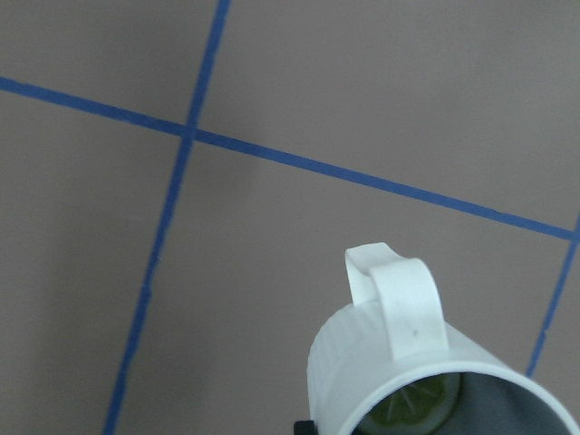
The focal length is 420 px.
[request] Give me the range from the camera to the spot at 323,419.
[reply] 15.1 cm
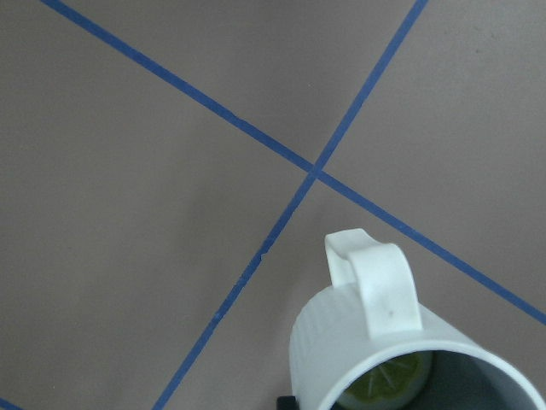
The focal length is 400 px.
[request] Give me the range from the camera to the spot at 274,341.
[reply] 42.9 cm
